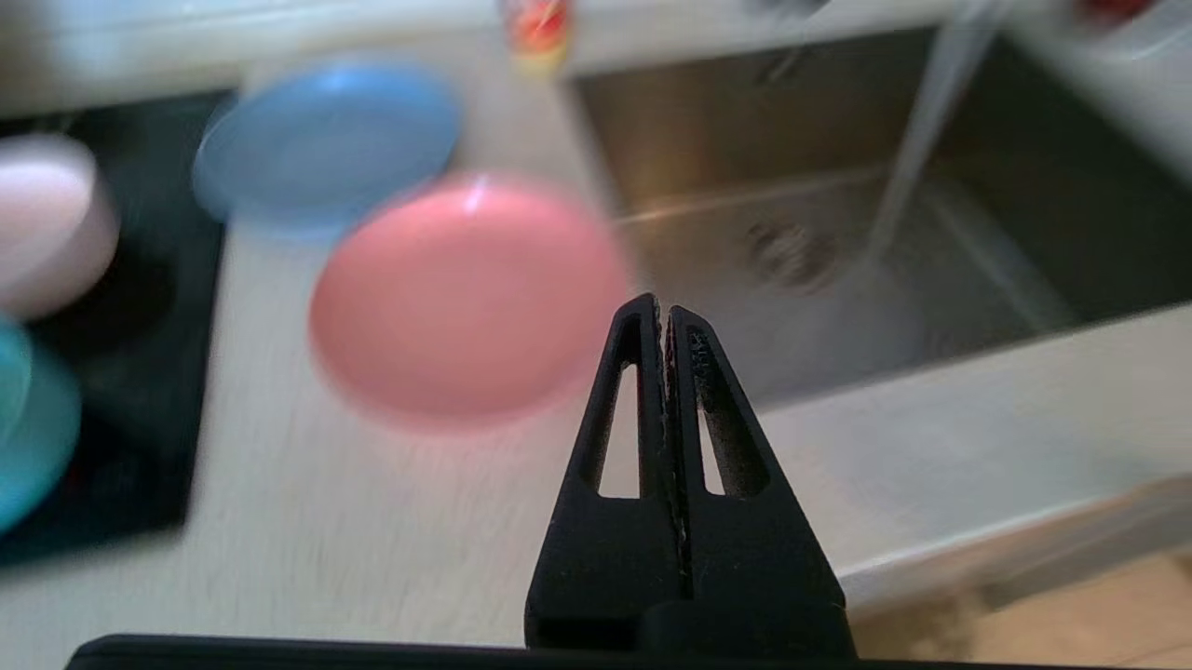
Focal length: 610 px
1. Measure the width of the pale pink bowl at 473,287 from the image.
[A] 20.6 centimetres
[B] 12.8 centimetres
A
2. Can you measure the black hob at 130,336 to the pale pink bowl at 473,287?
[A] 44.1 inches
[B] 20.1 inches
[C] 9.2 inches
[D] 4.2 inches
C
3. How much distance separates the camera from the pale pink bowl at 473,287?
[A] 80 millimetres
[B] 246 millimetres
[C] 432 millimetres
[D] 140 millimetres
C
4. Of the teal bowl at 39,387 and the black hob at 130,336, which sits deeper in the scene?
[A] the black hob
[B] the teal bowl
A
